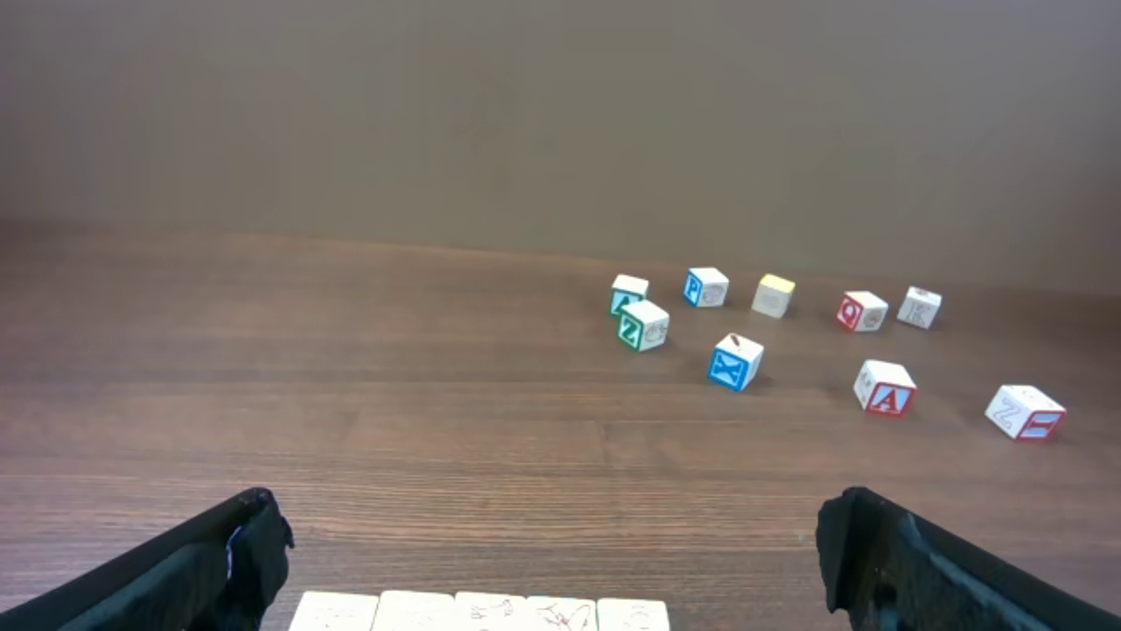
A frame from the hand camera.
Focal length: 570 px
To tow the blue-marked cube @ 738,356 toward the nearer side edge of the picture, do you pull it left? no
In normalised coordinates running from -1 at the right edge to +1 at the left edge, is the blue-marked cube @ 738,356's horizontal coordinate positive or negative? negative
